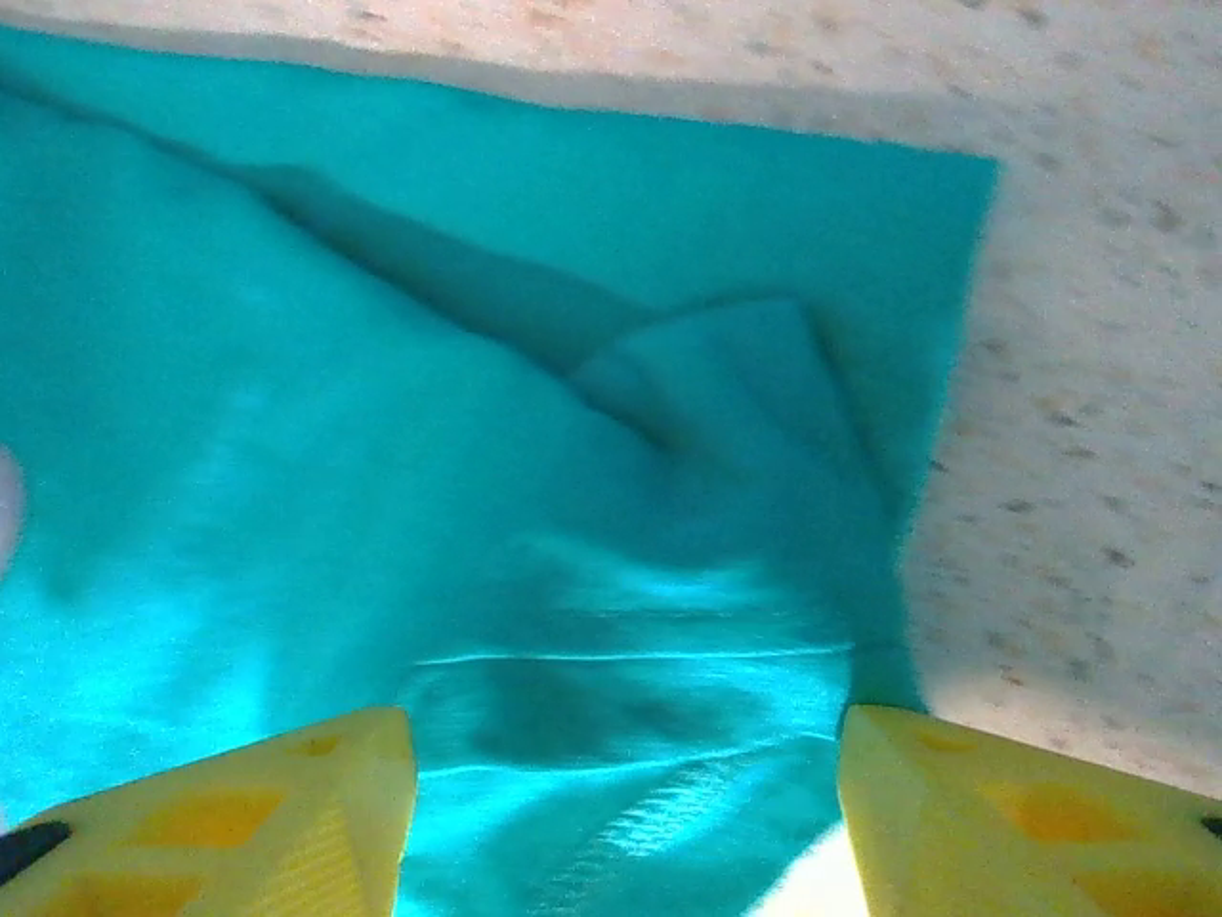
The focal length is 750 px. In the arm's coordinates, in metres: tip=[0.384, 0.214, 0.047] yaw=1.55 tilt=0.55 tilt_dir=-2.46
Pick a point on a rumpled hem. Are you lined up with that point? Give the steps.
Rumpled hem: pixel (631, 709)
Going straight down, the gripper lands at: (650, 717)
Gap right in the image ≈ -0.002 m
Gap up in the image ≈ 0.001 m
Image right, in the arm's axes = (cos(yaw), sin(yaw)) = (cos(1.55), sin(1.55)) = (0.021, 1.000)
Image up, in the arm's axes = (-sin(yaw), cos(yaw)) = (-1.000, 0.021)
Move = gap right × image right + gap up × image up = -0.002 × (0.021, 1.000) + 0.001 × (-1.000, 0.021) = (-0.001, -0.002) m
Goal = tip + move = (0.384, 0.214) + (-0.001, -0.002) = (0.383, 0.212) m
Distance to move = √((-0.001)² + (-0.002)²) = 0.002 m
Lined up (within 0.02 m)? 0.002 < 0.02, so yes
